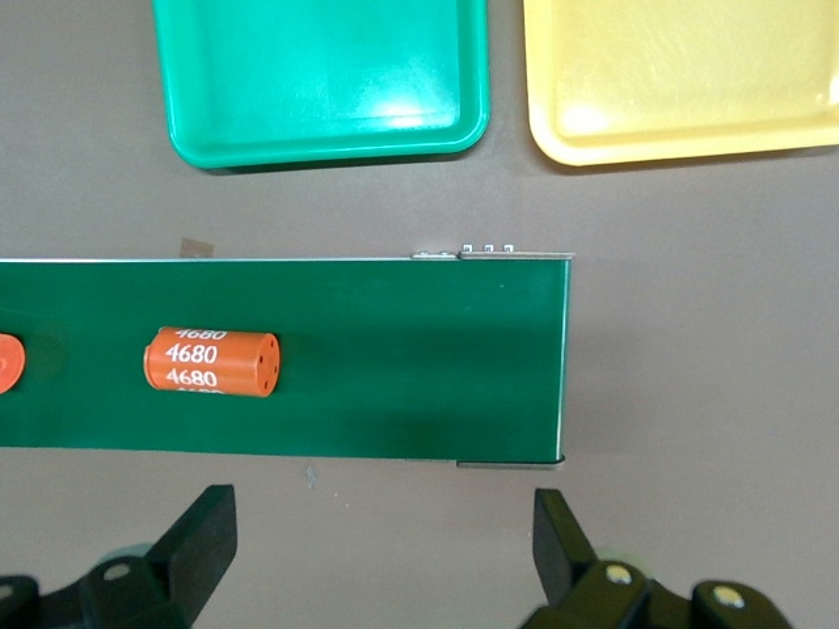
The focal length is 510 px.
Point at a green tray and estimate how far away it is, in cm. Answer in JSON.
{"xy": [414, 359], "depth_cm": 36.9}
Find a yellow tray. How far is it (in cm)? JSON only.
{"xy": [636, 79], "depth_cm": 39.0}
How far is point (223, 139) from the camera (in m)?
0.421
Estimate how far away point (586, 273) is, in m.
0.420
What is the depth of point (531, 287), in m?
0.356
